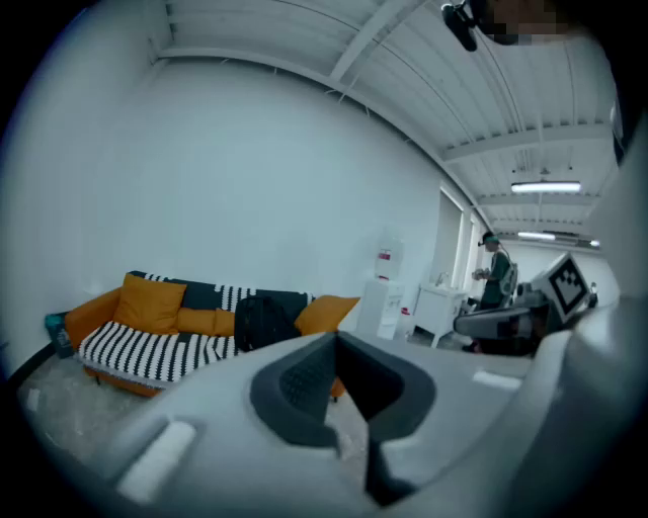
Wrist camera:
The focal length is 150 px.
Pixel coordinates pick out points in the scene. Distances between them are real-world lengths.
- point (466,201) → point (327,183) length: 3.46 metres
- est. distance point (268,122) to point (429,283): 2.92 metres
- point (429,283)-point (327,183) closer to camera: point (327,183)
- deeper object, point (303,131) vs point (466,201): point (466,201)
